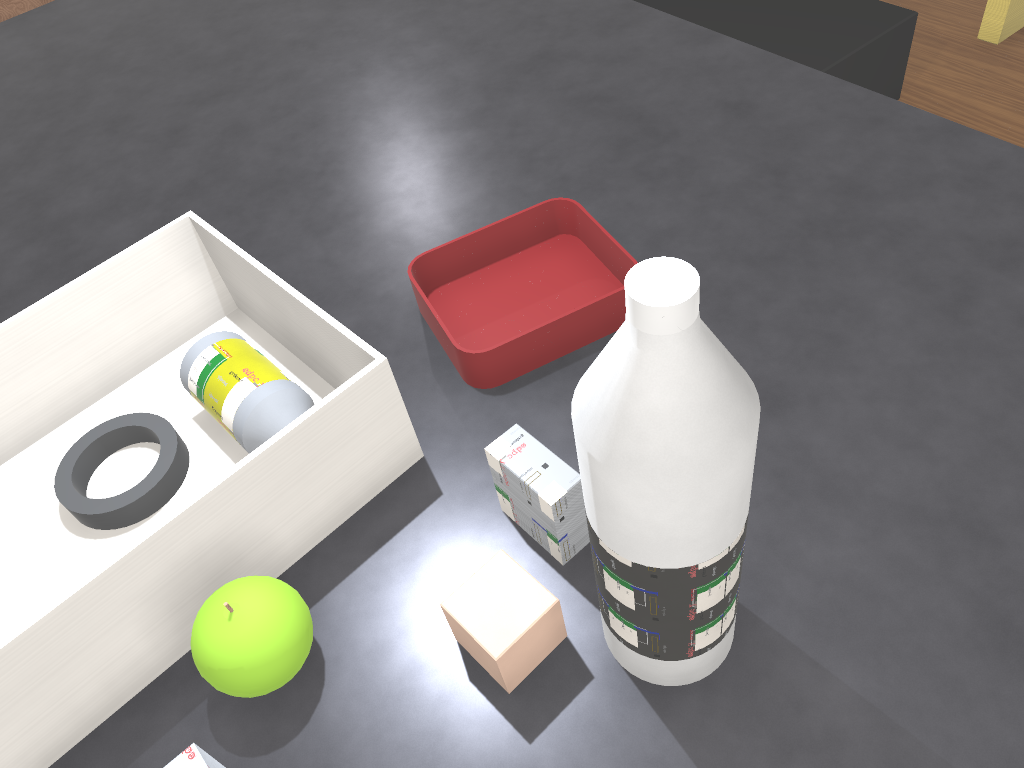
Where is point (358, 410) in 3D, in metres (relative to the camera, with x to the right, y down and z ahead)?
(-0.112, 0.019, 0.608)

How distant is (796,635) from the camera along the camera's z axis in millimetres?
547

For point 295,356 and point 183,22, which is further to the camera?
point 183,22

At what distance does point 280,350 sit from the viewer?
798 millimetres

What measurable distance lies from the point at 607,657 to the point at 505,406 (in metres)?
0.24

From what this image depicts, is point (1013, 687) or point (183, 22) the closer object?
point (1013, 687)

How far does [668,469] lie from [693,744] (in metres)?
0.24

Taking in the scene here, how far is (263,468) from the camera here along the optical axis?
56.9cm

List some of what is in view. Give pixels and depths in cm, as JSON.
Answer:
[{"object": "tray", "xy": [522, 291], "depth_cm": 80.2}, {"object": "block", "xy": [505, 620], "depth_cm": 52.4}]

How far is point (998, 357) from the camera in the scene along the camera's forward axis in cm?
67.1

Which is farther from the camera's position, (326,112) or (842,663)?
(326,112)

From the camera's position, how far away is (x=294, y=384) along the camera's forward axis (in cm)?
69.0

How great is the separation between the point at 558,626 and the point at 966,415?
358mm

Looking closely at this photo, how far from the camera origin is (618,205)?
0.87 m

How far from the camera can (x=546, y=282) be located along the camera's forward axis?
2.644ft

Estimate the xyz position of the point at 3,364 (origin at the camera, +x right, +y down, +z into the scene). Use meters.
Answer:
(-0.434, -0.017, 0.709)

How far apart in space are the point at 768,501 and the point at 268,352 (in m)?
0.48

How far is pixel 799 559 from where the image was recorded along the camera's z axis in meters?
0.58
